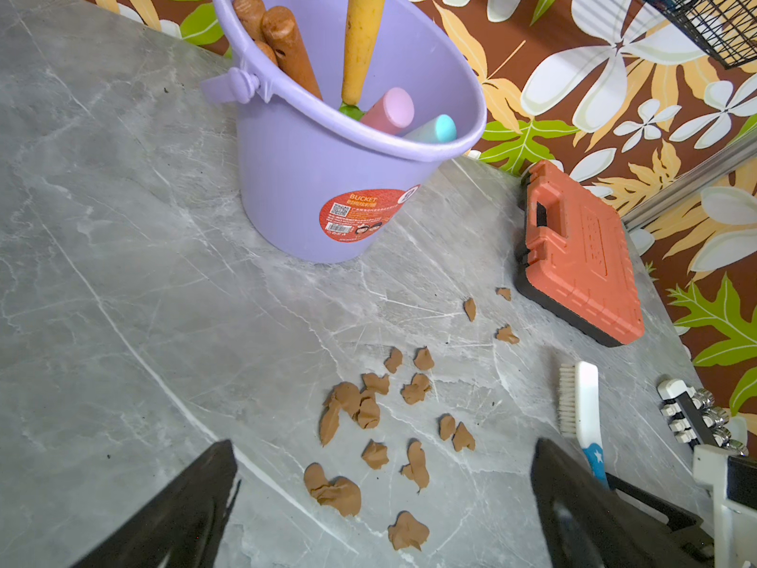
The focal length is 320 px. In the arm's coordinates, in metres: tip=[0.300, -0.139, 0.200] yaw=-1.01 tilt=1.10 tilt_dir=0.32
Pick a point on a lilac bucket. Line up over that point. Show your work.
Lilac bucket: pixel (302, 197)
Going straight down, the gripper lands at: (274, 487)
Error right in the image ≈ -0.027 m (measured parallel to the ground, though from here the point appears right of the landing spot)
Error up in the image ≈ 0.177 m
Image right, in the arm's axes = (cos(yaw), sin(yaw)) = (cos(-1.01), sin(-1.01)) = (0.532, -0.847)
Image up, in the arm's axes = (-sin(yaw), cos(yaw)) = (0.847, 0.532)
Move = error right × image right + error up × image up = -0.027 × (0.532, -0.847) + 0.177 × (0.847, 0.532) = (0.136, 0.117) m
Goal = tip + move = (0.300, -0.139) + (0.136, 0.117) = (0.436, -0.022) m
Length of the move = √(0.136² + 0.117²) = 0.179 m
Lined up before moving (within 0.02 m)? 0.179 ≥ 0.02, so no
